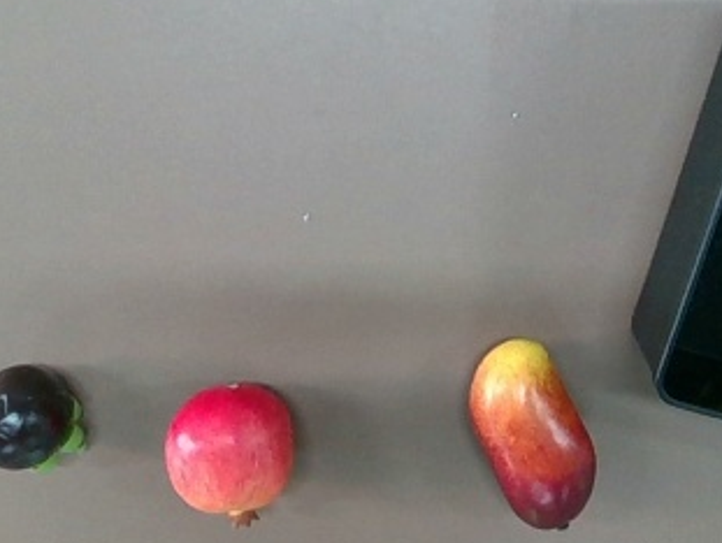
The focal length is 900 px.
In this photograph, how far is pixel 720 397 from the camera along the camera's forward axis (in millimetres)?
504

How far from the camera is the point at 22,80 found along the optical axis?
0.553 meters

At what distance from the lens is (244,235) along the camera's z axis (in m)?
0.567

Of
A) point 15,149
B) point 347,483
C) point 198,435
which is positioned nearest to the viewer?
point 198,435

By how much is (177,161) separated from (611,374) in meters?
0.307

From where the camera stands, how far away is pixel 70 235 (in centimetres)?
57.1

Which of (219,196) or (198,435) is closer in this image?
(198,435)

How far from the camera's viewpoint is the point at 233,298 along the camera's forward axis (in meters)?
0.576

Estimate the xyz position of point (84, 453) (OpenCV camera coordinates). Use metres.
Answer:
(-0.180, 0.119, 0.602)

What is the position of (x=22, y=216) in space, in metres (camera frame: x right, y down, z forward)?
(-0.211, -0.035, 0.571)

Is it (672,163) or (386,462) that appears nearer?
(672,163)

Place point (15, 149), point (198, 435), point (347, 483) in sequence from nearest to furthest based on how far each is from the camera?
1. point (198, 435)
2. point (15, 149)
3. point (347, 483)

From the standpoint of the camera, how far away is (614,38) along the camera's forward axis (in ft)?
1.755

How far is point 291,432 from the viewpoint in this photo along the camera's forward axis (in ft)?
1.849

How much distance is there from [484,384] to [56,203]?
0.942ft

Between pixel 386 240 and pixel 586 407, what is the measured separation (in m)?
0.170

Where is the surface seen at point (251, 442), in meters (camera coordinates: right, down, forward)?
(-0.062, 0.098, 0.526)

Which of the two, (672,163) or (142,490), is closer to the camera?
(672,163)

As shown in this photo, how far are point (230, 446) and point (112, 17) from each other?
0.869 feet

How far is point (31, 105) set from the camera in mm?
556

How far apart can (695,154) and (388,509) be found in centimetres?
30.0

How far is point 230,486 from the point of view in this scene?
1.727ft

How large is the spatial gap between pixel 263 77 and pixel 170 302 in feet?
0.504
